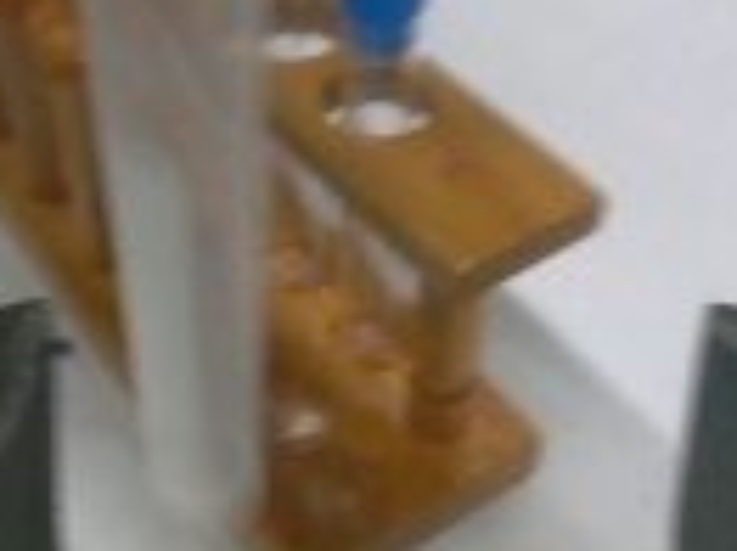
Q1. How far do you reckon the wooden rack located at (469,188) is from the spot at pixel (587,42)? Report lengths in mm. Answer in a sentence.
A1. I get 200 mm.

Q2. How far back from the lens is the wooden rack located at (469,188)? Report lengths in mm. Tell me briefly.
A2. Looks like 227 mm.

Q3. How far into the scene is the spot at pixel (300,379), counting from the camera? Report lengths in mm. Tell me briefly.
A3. Looks like 284 mm.

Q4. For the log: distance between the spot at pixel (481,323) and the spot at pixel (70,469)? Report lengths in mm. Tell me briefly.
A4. About 103 mm apart.

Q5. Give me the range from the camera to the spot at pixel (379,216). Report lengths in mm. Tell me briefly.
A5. 224 mm, roughly.

